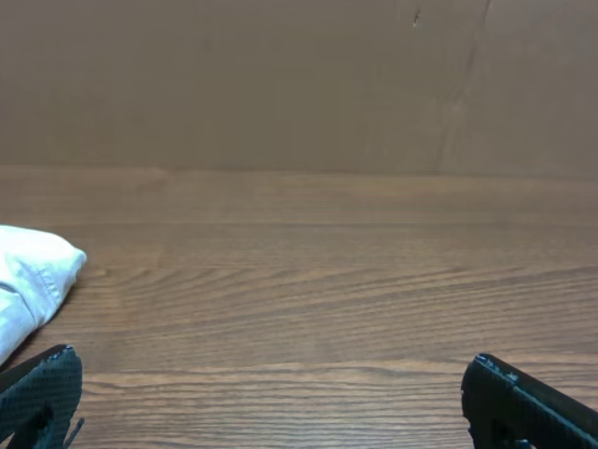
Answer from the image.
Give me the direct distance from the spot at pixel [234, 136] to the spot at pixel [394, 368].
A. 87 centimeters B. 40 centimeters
B.
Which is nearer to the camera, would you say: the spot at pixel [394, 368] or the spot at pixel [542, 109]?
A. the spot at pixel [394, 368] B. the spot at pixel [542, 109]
A.
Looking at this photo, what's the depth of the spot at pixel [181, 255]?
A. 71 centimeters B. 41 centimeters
B.
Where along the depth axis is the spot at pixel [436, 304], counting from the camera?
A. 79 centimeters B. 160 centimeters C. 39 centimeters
C.
